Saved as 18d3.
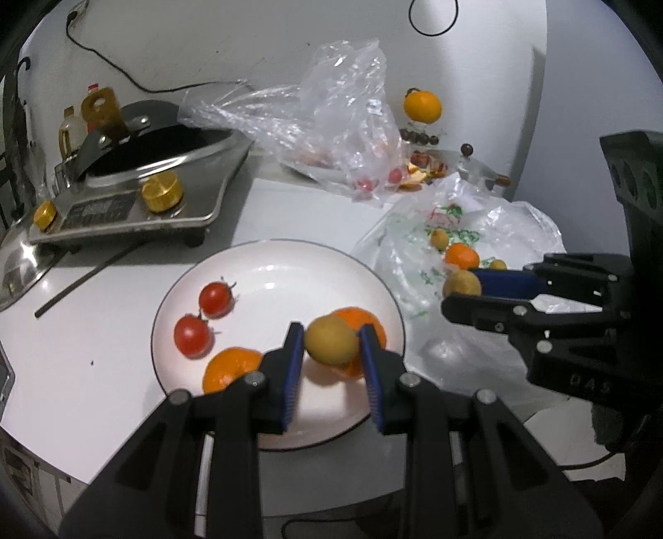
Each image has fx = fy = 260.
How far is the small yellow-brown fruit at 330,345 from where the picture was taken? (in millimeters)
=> 108 mm
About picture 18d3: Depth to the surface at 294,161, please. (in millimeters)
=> 389 mm
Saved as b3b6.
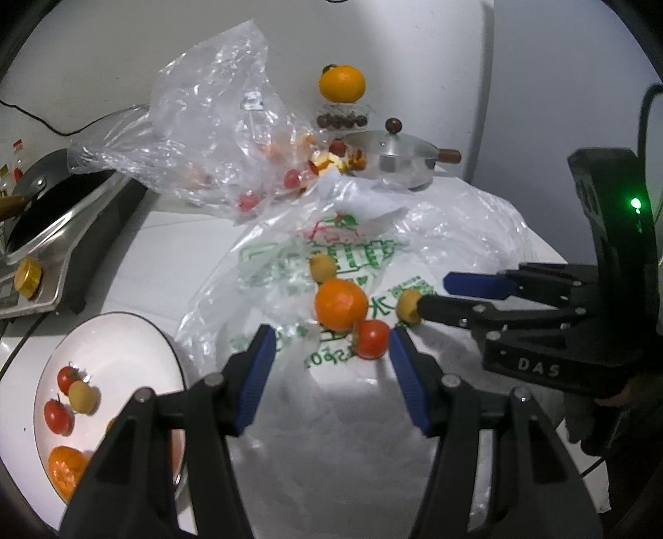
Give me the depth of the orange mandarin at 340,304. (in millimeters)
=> 172 mm
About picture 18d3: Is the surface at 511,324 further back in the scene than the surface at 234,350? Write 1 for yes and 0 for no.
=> 0
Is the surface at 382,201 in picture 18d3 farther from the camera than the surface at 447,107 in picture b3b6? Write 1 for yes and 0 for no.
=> 0
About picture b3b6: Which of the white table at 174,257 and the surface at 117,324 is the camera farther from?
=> the white table at 174,257
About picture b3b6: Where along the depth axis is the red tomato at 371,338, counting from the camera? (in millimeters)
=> 161 mm
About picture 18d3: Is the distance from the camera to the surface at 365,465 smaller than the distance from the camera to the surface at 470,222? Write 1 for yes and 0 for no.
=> 1
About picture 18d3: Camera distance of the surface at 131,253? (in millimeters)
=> 245 mm
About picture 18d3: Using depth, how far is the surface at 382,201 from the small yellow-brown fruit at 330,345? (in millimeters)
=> 319 mm
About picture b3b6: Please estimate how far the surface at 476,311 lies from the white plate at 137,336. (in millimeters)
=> 231 mm
